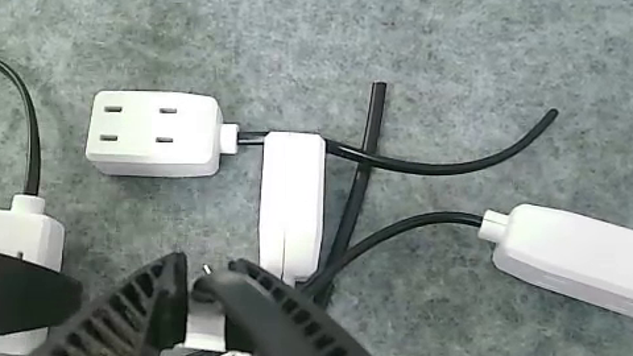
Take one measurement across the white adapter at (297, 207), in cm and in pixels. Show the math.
Physical span ≈ 2.1 cm
Edge pixels: (260, 206), (323, 209)
Apparent span = √((323 − 260)² + (209 − 206)²) = 63 px
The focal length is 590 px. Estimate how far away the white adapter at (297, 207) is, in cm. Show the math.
Distance from the camera = focal length × physical span ÷ apparent span = 590 × 2.1 ÷ 63 = 19.7 cm
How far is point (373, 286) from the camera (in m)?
0.214
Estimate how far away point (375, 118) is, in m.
0.231
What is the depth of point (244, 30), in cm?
25.6
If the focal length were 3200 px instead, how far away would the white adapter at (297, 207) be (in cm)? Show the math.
Distance from the camera = focal length × physical span ÷ apparent span = 3200 × 2.1 ÷ 63 = 106.7 cm
